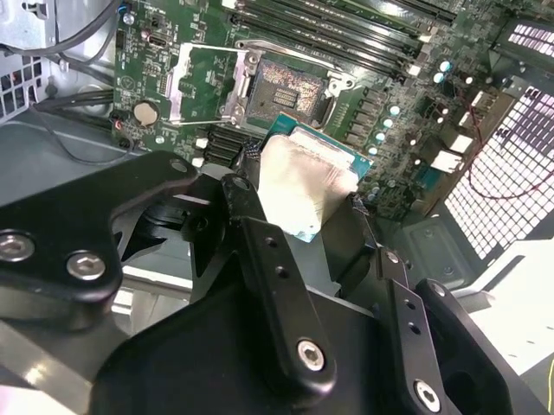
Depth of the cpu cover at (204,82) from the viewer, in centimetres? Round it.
The depth is 29 cm.

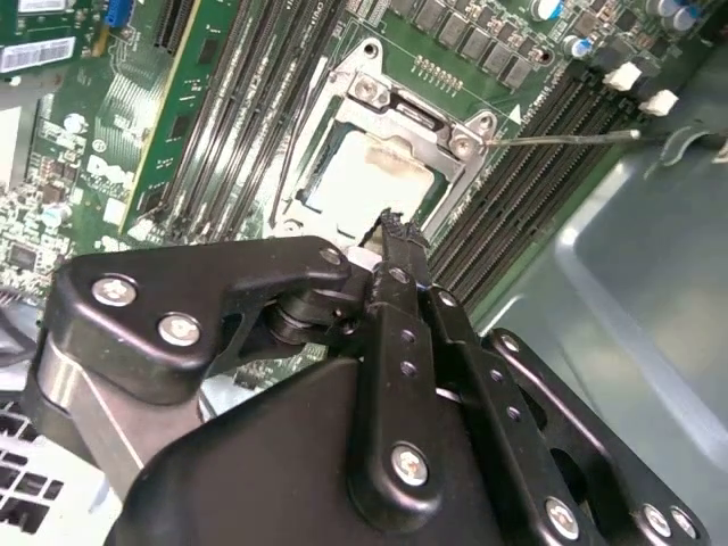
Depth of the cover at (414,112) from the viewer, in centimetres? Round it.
The depth is 18 cm.

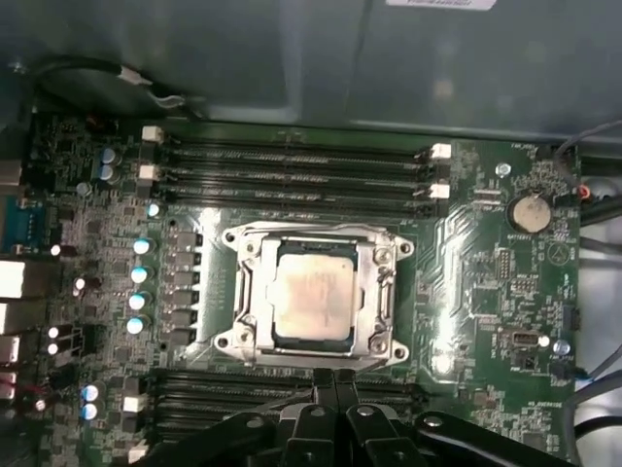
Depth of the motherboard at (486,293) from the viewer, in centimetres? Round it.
The depth is 21 cm.

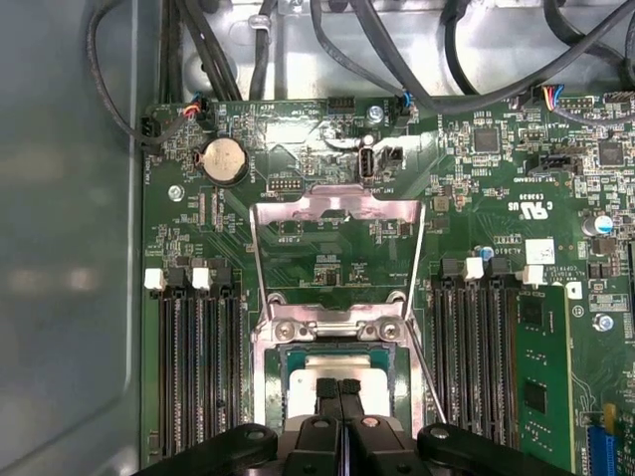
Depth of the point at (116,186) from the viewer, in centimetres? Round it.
The depth is 17 cm.

